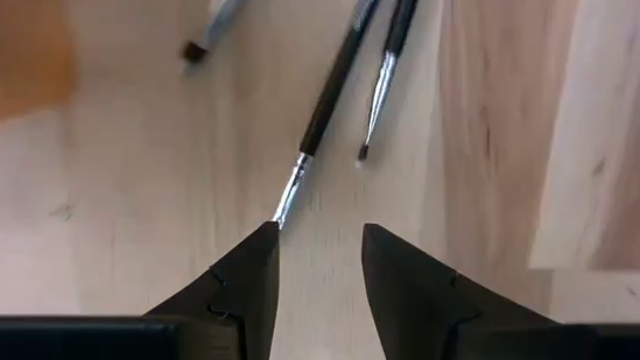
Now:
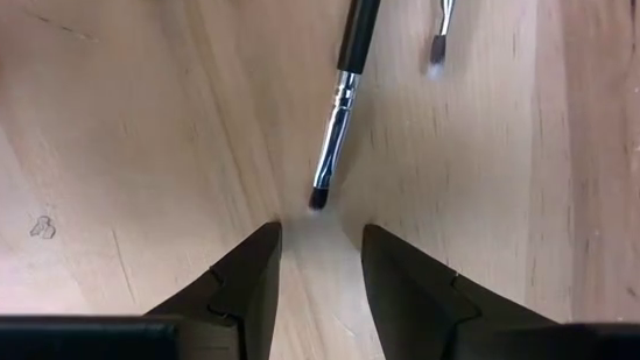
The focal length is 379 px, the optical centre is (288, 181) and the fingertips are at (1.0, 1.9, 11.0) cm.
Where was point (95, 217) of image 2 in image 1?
[103, 211]
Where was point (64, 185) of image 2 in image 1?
[89, 186]
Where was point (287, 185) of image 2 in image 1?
[249, 221]
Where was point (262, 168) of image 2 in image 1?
[234, 206]
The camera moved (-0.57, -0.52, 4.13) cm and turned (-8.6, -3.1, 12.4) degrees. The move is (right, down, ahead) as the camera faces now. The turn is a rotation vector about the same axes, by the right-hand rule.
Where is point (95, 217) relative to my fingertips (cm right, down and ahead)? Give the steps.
In image 1: (103, 211)
Lens distortion: small
Without the rotation = (103, 211) rotated by (8.6, 3.1, -12.4) degrees = (133, 190)
Parallax in x = 133 - 95 = 38 px
Pixels from centre = 133 - 288 = -155 px
Depth = (focal length × move right - pixels from centre × move ahead) / parallax = (379 × (-0.57) - (-155) × 4.13) / 38 = (-216.03 - (-640.15)) / 38 = 424.12 / 38 = 11.2 cm
Right of the camera = (x - centre x) × depth / focal length = (95 - 288) × 11.2 / 379 = -5.7 cm
Down from the camera = (y - centre y) × depth / focal length = (217 - 181) × 11.2 / 379 = 1.1 cm
From the fingertips = (right, down, depth) - fingertips = (-5.7, 1.1, 11.2) - (1.0, 1.9, 11.0) = (-6.7, -0.8, 0.2) cm
Between the fingers? no
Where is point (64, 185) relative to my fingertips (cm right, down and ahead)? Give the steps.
In image 1: (89, 186)
Lens distortion: small
Without the rotation = (89, 186) rotated by (8.6, 3.1, -12.4) degrees = (114, 169)
Parallax in x = 114 - 64 = 50 px
Pixels from centre = 114 - 288 = -174 px
Depth = (focal length × move right - pixels from centre × move ahead) / parallax = (379 × (-0.57) - (-174) × 4.13) / 50 = (-216.03 - (-718.62)) / 50 = 502.59 / 50 = 10.1 cm
Right of the camera = (x - centre x) × depth / focal length = (64 - 288) × 10.1 / 379 = -6.0 cm
Down from the camera = (y - centre y) × depth / focal length = (185 - 181) × 10.1 / 379 = 0.1 cm
From the fingertips = (right, down, depth) - fingertips = (-6.0, 0.1, 10.1) - (1.0, 1.9, 11.0) = (-7.0, -1.8, -0.9) cm
Between the fingers? no
